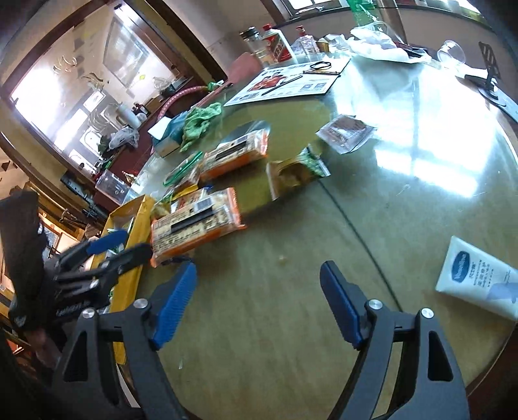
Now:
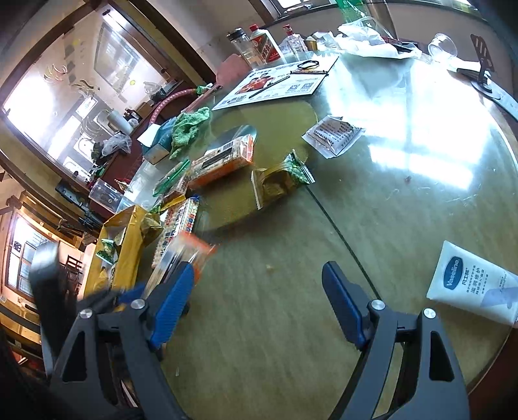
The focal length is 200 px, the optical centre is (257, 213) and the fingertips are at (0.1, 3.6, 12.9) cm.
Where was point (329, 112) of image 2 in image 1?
[341, 111]
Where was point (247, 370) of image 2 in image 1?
[255, 363]
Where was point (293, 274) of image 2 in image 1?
[307, 265]
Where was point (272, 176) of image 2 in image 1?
[289, 168]
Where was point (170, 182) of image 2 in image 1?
[182, 173]
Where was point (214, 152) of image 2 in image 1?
[228, 145]
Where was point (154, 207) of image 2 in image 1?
[165, 197]
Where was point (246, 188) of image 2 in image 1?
[260, 180]
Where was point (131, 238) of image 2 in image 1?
[139, 228]
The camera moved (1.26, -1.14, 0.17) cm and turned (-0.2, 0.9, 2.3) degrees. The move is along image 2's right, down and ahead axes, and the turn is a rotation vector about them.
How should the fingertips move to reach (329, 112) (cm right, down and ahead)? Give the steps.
Match in image 1: (341, 111)
Lens distortion: too large to triangulate
Depth by eye: about 26.0 cm
Right of the camera: about 10.9 cm
Down from the camera: about -15.3 cm
From the fingertips = (right, down, depth) - fingertips = (10.9, -15.3, 26.0) - (0.1, 3.6, 12.9) = (10.8, -18.9, 13.1) cm
Would closing now pinch that exact spot? no
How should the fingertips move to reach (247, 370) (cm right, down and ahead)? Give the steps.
Match in image 1: (255, 363)
Lens distortion: too large to triangulate
Depth by eye: about 16.0 cm
Right of the camera: about -1.0 cm
Down from the camera: about 16.5 cm
From the fingertips = (right, down, depth) - fingertips = (-1.0, 16.5, 16.0) - (0.1, 3.6, 12.9) = (-1.1, 12.9, 3.1) cm
Would closing now pinch that exact spot? no
